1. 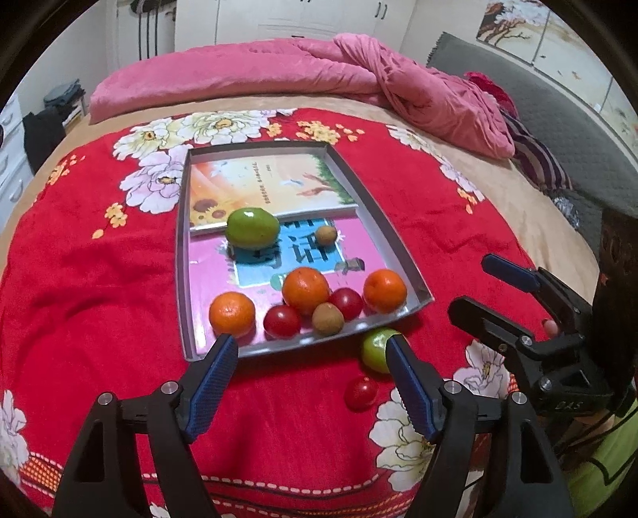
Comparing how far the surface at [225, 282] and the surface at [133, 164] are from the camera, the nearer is the surface at [225, 282].
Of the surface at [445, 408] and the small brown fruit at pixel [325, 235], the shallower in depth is the surface at [445, 408].
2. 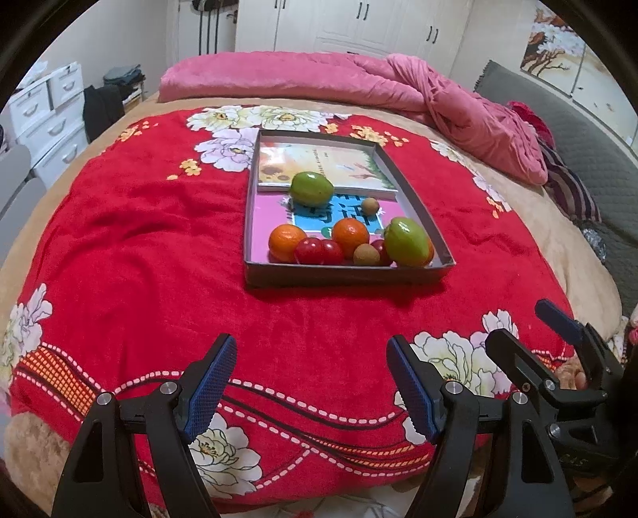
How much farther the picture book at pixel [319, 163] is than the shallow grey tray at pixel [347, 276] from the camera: 13 cm.
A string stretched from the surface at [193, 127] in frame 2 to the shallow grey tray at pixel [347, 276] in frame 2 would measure 43 cm.
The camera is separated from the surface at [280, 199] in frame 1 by 29 cm.
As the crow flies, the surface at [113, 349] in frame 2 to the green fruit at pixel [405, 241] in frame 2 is 29 cm.
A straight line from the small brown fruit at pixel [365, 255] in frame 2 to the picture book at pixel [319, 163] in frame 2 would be 21 cm long.
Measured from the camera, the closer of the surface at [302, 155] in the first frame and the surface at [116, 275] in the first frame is the surface at [116, 275] in the first frame.
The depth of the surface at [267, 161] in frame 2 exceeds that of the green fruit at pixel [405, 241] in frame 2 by 13 cm.
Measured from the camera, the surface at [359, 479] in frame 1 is 15 cm away.
